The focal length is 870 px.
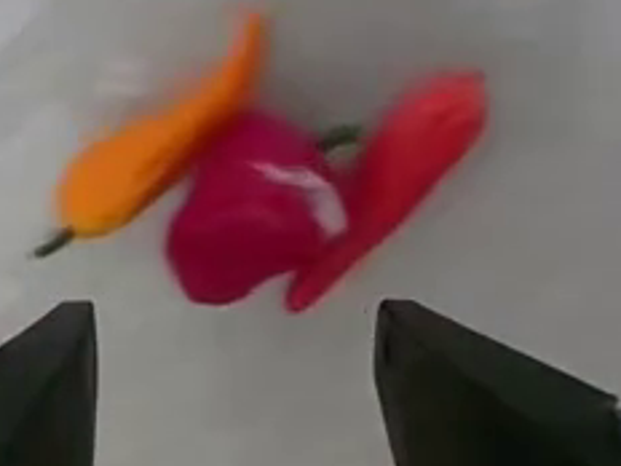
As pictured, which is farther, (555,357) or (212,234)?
(555,357)

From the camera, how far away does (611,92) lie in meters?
0.166

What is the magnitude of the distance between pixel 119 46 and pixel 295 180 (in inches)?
1.78

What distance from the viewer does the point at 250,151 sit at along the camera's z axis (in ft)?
0.477

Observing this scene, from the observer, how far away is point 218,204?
0.146 m

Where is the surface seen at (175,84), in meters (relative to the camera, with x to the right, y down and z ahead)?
(-0.026, -0.028, 0.162)

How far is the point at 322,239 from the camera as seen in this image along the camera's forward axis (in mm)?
147

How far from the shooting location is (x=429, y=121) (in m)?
0.156

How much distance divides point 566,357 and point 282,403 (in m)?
0.057

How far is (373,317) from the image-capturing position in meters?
0.180

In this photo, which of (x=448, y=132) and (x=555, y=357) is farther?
(x=555, y=357)

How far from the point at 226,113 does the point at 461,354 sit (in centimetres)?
7.4

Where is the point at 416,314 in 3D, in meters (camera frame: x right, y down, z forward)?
(0.012, 0.009, 0.105)

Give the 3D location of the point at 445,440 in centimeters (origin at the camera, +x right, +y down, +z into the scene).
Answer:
(1.3, 2.1, 9.2)

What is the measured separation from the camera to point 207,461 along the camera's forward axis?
0.630ft

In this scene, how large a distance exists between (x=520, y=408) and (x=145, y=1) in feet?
0.353

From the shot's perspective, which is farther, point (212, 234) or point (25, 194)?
point (25, 194)

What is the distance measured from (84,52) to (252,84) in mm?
33

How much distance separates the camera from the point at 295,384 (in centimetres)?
18.6

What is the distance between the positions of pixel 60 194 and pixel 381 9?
68 millimetres

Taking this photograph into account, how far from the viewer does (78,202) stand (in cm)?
15.8
